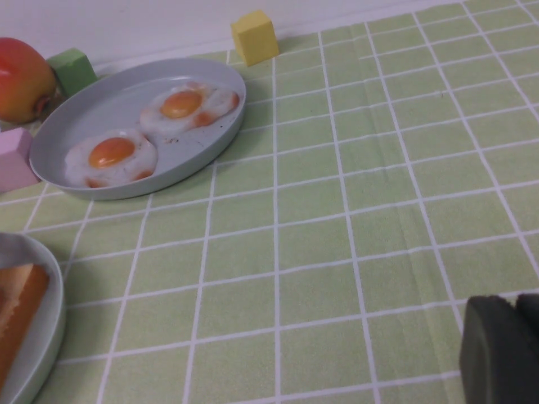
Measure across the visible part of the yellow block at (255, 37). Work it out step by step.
Actual size ≈ 3.9 cm
Opposite edges: (235, 44), (274, 31)
Apparent size = sqrt((274 - 235)^2 + (44 - 31)^2) = 41 px
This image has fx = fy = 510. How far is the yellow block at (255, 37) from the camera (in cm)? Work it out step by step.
Depth = focal length * actual size / apparent size = 510 * 3.9 / 41 = 48.5 cm
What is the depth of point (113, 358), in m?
0.28
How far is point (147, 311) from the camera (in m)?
0.30
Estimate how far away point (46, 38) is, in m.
0.55
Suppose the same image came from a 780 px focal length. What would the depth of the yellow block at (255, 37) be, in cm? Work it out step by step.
Depth = focal length * actual size / apparent size = 780 * 3.9 / 41 = 74.2 cm
